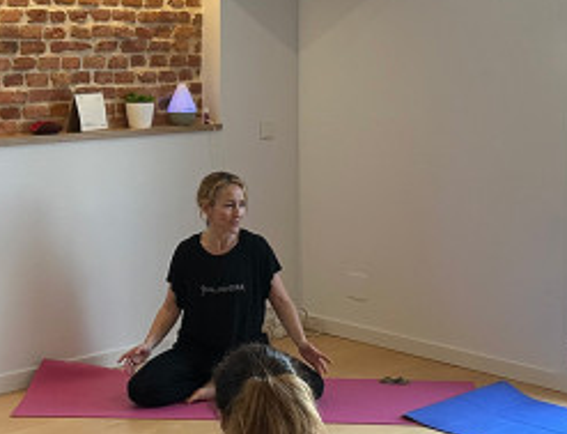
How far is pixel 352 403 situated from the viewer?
588cm

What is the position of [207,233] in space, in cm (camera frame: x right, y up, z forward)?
(-31, -7, 596)

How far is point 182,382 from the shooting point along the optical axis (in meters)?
5.85

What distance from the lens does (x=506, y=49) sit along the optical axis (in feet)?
20.4

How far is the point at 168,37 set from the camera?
6.82 meters

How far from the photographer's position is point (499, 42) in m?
6.24

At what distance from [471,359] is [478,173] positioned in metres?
0.84

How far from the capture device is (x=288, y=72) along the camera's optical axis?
7.14 meters

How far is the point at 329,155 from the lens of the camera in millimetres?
7091

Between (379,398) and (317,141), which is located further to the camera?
(317,141)

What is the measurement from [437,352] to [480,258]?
0.52 meters

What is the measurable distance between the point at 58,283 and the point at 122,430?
1023mm

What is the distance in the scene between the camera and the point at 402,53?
21.9 feet

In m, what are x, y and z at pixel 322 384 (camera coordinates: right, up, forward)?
(0.16, -0.69, 5.97)

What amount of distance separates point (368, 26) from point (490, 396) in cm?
189

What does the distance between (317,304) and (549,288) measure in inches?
57.5

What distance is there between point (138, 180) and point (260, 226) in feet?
2.59

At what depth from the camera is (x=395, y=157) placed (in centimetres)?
678

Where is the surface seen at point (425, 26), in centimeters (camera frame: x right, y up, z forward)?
(63, 85, 656)
